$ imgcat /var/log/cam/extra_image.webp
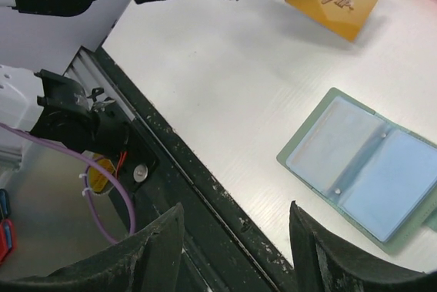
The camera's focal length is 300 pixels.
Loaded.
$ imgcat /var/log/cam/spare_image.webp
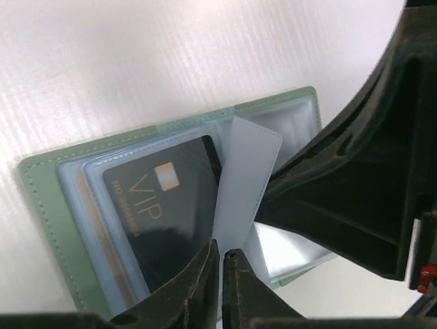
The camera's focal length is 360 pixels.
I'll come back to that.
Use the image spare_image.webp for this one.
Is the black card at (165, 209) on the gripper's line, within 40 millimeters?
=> yes
